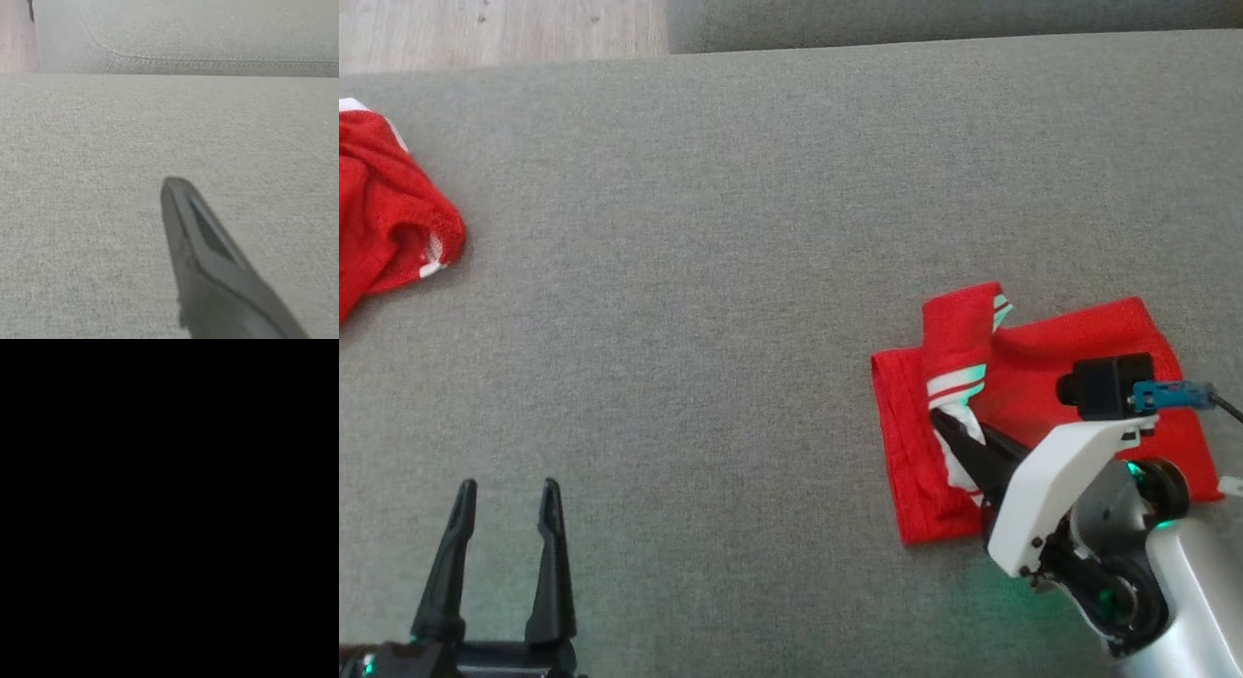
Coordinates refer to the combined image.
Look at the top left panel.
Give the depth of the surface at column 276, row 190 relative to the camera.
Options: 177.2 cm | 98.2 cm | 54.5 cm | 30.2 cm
30.2 cm

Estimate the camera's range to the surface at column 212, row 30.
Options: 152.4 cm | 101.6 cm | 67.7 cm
67.7 cm

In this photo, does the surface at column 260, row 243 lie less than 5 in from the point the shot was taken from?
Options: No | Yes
No

